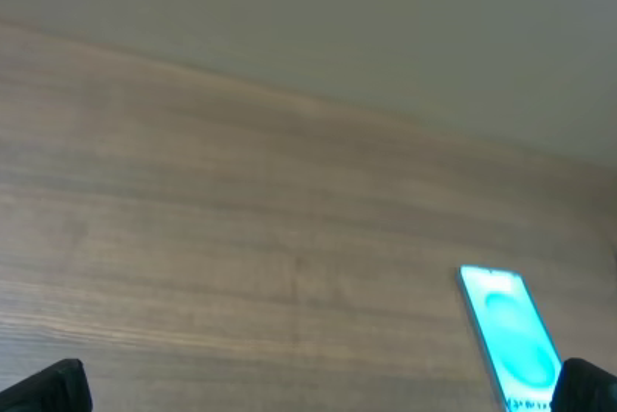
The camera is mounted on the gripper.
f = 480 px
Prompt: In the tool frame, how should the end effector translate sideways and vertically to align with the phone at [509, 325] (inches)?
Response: right 6.3 in, down 7.7 in

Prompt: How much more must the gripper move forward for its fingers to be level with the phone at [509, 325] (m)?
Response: 0.260 m

